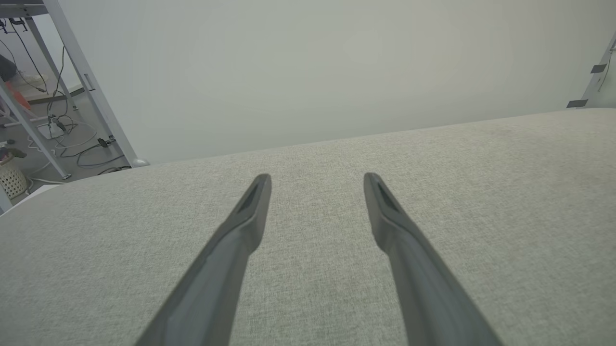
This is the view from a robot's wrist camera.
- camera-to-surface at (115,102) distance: 498 mm.
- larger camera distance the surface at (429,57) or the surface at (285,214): The surface at (429,57).
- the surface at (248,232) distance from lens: 76 mm.
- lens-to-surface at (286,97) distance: 524 mm.
